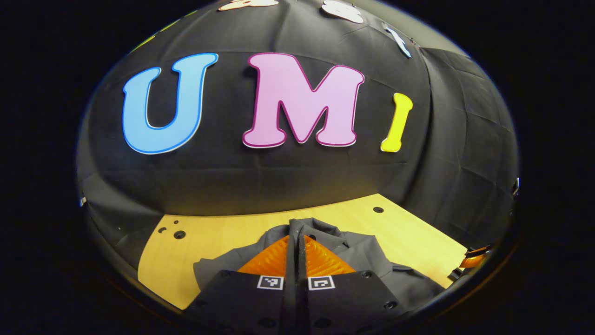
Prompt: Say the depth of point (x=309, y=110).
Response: 38.7 cm.

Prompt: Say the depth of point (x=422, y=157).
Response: 61.3 cm.

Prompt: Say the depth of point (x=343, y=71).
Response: 35.0 cm.

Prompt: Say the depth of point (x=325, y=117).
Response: 40.9 cm.

